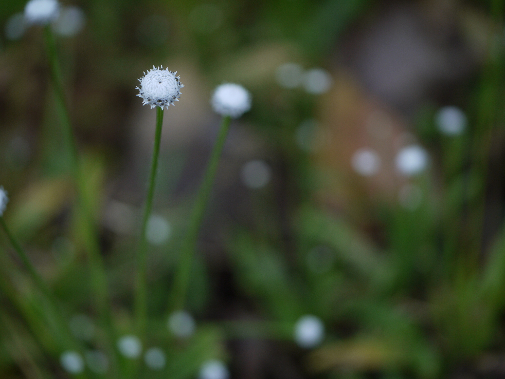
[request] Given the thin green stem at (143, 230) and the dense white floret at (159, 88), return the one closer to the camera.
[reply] the dense white floret
